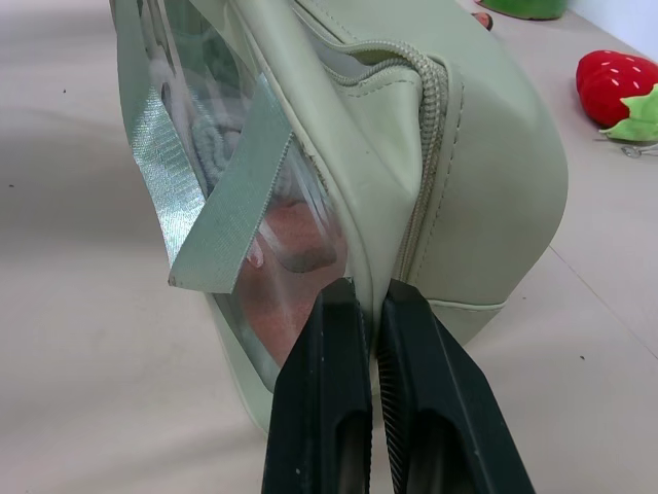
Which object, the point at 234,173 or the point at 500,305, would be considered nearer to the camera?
the point at 234,173

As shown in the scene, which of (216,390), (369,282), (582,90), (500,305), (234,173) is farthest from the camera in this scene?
(582,90)

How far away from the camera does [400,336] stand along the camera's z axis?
0.071 meters

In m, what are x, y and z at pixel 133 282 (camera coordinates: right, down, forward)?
(-0.101, 0.018, 0.213)

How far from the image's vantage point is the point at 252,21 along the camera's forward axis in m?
0.094

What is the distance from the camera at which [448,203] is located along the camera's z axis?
0.105 meters

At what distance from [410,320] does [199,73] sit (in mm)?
173

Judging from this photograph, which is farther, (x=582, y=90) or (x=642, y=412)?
(x=582, y=90)

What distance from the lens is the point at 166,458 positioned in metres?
0.166

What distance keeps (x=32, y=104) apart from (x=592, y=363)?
399 millimetres

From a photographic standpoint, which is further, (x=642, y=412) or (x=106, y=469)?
(x=642, y=412)

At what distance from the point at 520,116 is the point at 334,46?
49 millimetres

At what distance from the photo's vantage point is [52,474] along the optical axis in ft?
0.514

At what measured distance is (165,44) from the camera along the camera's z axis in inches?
7.49

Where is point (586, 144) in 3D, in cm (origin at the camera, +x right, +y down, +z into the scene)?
(23.1, -9.2, 35.6)

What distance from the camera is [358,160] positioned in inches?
3.30

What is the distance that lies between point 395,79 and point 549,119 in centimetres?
4.6

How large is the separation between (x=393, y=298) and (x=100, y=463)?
0.152 meters

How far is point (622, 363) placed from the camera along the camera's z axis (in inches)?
8.81

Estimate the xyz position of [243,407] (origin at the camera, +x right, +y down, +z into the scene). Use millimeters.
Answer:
(-37, 72, 183)

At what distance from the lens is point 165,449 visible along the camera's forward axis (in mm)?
168

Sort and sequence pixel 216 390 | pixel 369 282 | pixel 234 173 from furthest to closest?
pixel 216 390 > pixel 234 173 > pixel 369 282

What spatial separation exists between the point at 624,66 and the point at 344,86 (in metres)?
0.405
